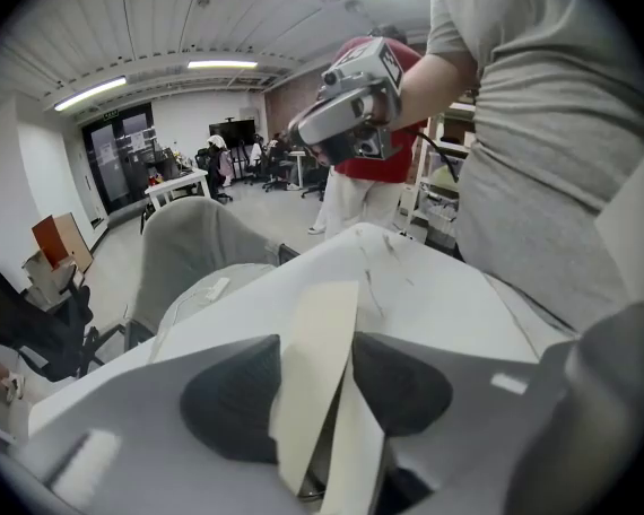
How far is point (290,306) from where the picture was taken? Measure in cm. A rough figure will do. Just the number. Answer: 19
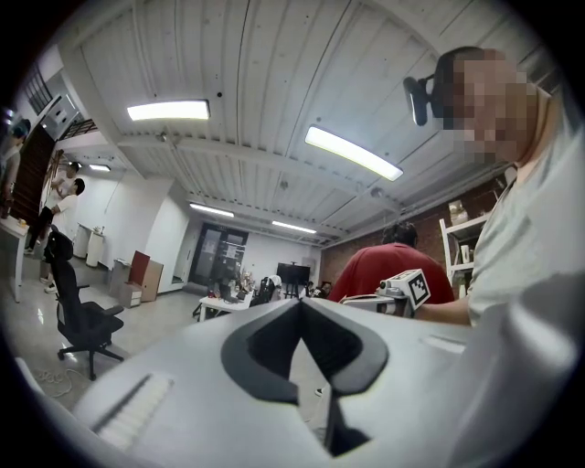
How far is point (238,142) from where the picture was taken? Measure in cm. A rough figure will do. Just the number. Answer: 171
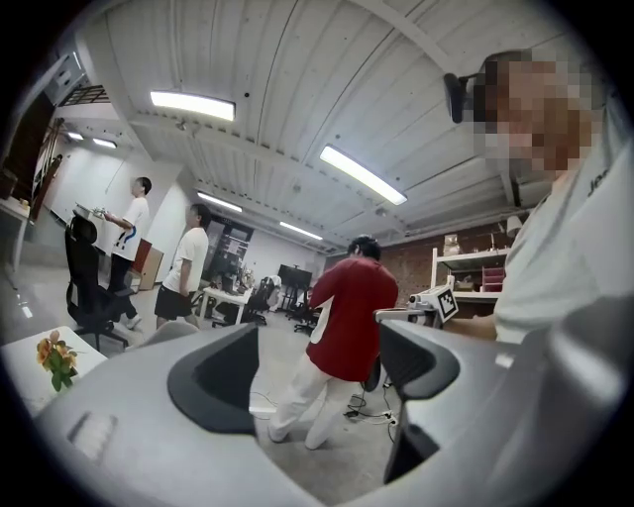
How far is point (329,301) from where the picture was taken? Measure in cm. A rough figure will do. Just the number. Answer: 80
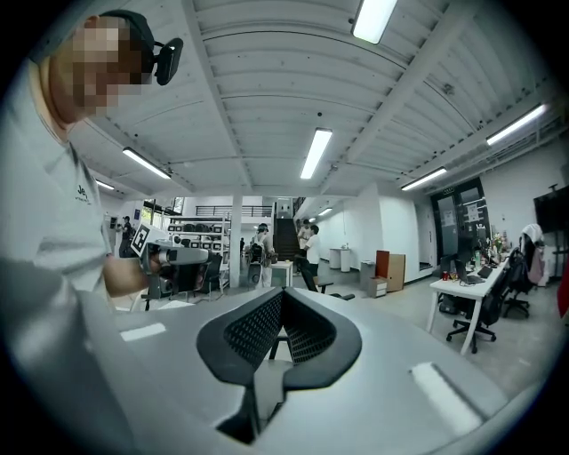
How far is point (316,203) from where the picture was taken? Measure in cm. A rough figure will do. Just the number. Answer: 462
